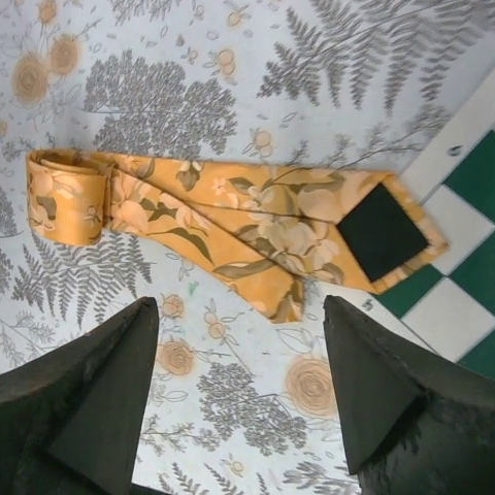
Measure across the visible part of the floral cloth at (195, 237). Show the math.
True size ~ 27.1 cm
Endpoints: (30, 226), (437, 254)
Size in pixels = sqrt((437 - 30)**2 + (254 - 226)**2) = 408 px
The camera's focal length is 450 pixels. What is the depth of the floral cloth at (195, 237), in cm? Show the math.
Distance = focal length * true size / size in pixels = 450 * 27.1 / 408 = 29.9 cm
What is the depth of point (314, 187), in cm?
27.5
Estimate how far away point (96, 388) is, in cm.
8.8
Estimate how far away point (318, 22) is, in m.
0.264
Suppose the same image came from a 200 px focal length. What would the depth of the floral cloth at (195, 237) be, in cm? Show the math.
Distance = focal length * true size / size in pixels = 200 * 27.1 / 408 = 13.3 cm
